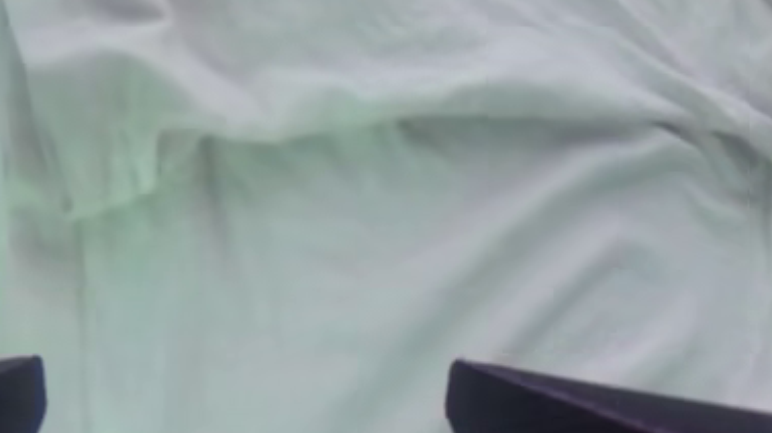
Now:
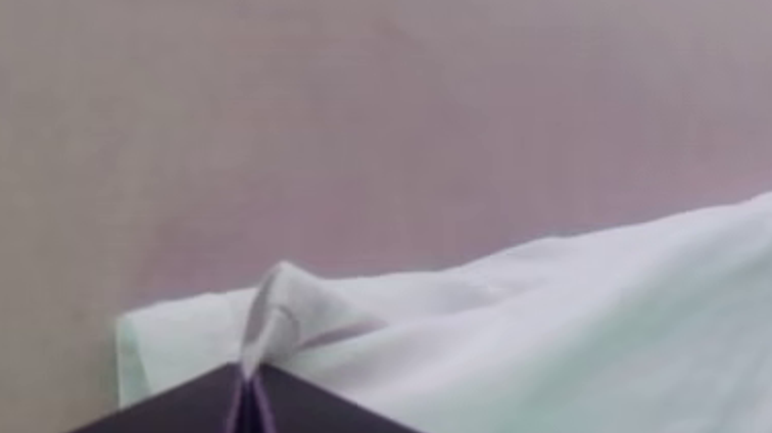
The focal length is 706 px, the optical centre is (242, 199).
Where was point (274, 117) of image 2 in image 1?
out of view
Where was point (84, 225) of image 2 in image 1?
out of view
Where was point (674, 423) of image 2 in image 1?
out of view
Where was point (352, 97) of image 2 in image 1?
out of view
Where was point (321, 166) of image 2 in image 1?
out of view
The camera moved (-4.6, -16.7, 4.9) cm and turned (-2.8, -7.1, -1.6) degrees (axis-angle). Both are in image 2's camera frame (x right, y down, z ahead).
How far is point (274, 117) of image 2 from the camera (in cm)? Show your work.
In image 1: out of view, so can't triangulate
Depth by eye: about 17.6 cm
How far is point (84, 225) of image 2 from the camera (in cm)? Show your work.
In image 1: out of view, so can't triangulate
Depth by eye: about 15.4 cm
